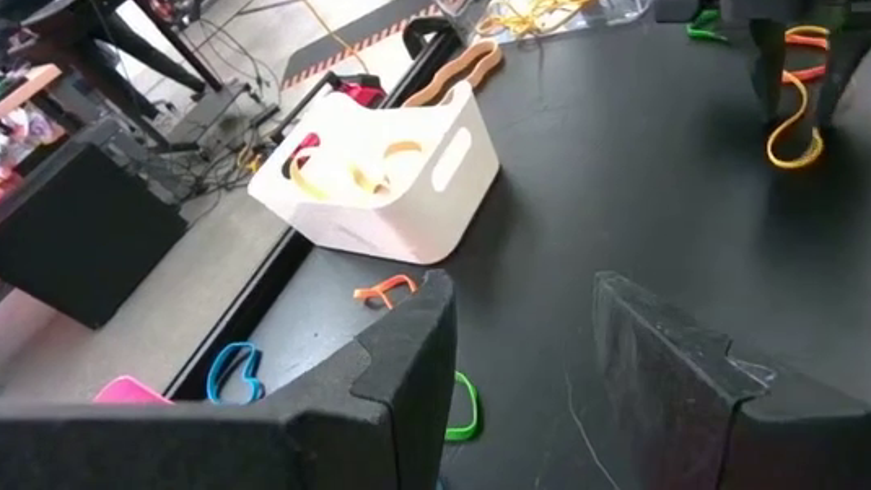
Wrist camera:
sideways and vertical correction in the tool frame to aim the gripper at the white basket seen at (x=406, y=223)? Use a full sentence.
To line the gripper up with the white basket seen at (x=406, y=223) in its own frame, it should move 64 mm left and 91 mm down.

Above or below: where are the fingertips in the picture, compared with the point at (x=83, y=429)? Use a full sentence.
In the picture, the fingertips are above the point at (x=83, y=429).

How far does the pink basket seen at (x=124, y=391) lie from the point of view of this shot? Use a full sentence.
The camera sees the pink basket seen at (x=124, y=391) at a depth of 378 mm.

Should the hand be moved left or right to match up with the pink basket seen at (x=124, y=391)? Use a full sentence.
In the photo, the pink basket seen at (x=124, y=391) is found to the left of the gripper.

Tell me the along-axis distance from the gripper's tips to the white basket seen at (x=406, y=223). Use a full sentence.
In the gripper's forward direction, the gap from the tips to the white basket seen at (x=406, y=223) measures 258 mm.

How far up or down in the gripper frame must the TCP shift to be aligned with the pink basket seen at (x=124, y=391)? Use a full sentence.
The up/down move of the end effector in its own frame that lines it up with the pink basket seen at (x=124, y=391) is 203 mm down.

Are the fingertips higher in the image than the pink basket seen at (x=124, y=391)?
Yes.

